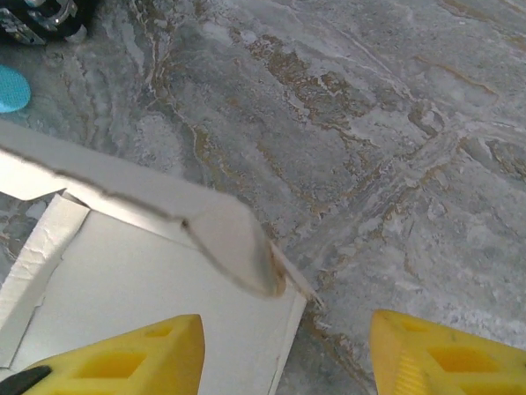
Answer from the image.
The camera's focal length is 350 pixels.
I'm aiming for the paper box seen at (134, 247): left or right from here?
Left
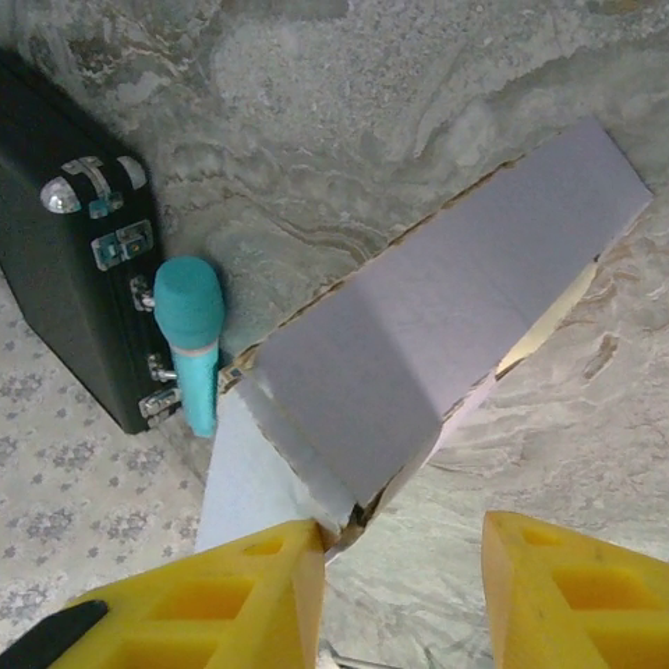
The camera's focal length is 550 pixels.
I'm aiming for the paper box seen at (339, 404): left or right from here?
Left
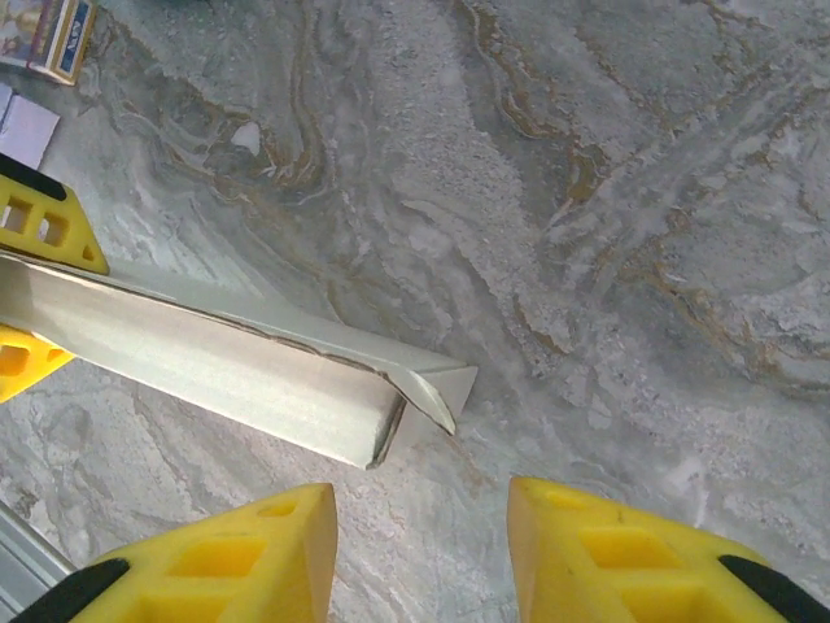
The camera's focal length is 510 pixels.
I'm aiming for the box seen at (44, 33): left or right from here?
Left
